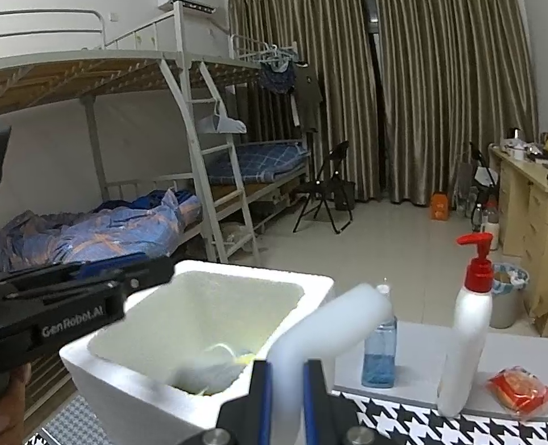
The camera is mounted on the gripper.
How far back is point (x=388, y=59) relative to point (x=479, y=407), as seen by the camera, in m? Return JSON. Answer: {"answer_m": 2.95}
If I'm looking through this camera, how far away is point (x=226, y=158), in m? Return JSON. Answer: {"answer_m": 3.42}
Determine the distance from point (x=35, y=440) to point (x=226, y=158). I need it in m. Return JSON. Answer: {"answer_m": 3.25}
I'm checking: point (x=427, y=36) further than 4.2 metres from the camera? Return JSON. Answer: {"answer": false}
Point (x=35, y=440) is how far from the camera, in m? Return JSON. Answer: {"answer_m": 0.30}
